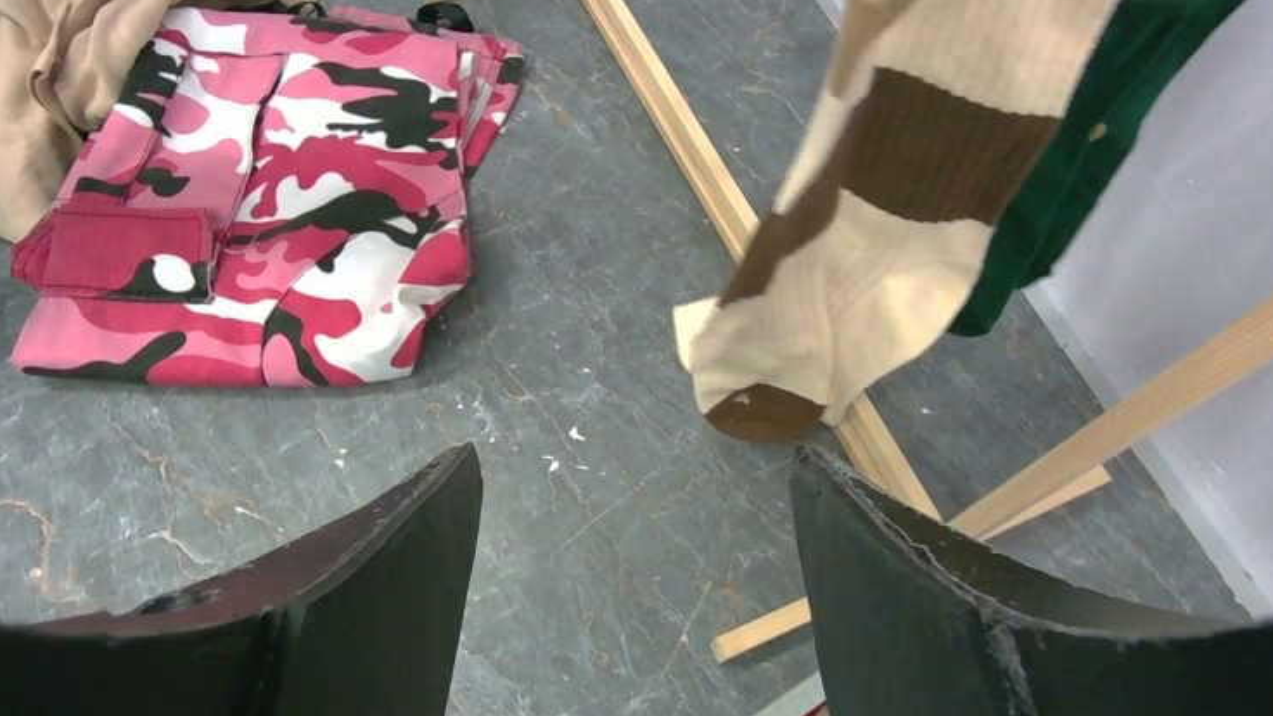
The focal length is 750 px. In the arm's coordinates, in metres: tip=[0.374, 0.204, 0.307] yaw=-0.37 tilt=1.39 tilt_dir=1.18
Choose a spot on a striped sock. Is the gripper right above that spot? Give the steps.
Striped sock: at (969, 31)
Where the gripper would land: (581, 668)
Error right in the picture ≈ 0.102 m
Error up in the picture ≈ 0.141 m
Picture right, in the arm's axes = (cos(yaw), sin(yaw)) = (cos(-0.37), sin(-0.37)) = (0.932, -0.362)
Picture up, in the arm's axes = (-sin(yaw), cos(yaw)) = (0.362, 0.932)
Move = error right × picture right + error up × picture up = 0.102 × (0.932, -0.362) + 0.141 × (0.362, 0.932) = (0.146, 0.094) m
Goal = tip + move = (0.374, 0.204) + (0.146, 0.094) = (0.520, 0.298) m
Length of the move = √(0.146² + 0.094²) = 0.174 m
Lined up (within 0.02 m)? 0.174 ≥ 0.02, so no
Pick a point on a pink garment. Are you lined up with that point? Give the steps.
Pink garment: at (241, 256)
Where the gripper would land: (581, 668)
Error right in the picture ≈ -0.226 m
Error up in the picture ≈ 0.238 m
Picture right, in the arm's axes = (cos(yaw), sin(yaw)) = (cos(-0.37), sin(-0.37)) = (0.932, -0.362)
Picture up, in the arm's axes = (-sin(yaw), cos(yaw)) = (0.362, 0.932)
Move = error right × picture right + error up × picture up = -0.226 × (0.932, -0.362) + 0.238 × (0.362, 0.932) = (-0.124, 0.304) m
Goal = tip + move = (0.374, 0.204) + (-0.124, 0.304) = (0.250, 0.508) m
Length of the move = √((-0.124)² + 0.304²) = 0.328 m
Lined up (within 0.02 m)? 0.328 ≥ 0.02, so no
